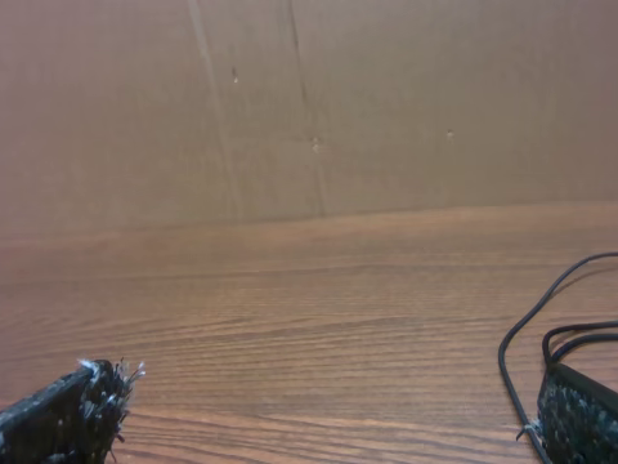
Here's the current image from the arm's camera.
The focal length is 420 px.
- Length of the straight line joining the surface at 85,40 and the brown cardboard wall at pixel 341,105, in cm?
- Straight line: 40 cm.
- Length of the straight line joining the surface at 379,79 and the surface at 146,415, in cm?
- Straight line: 47 cm.
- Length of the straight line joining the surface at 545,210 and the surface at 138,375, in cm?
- Straight line: 53 cm.
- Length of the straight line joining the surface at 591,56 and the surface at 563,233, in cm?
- Straight line: 22 cm.
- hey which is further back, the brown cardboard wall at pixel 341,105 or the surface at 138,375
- The brown cardboard wall at pixel 341,105 is the farther one.
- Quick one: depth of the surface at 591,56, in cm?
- 48 cm or so.
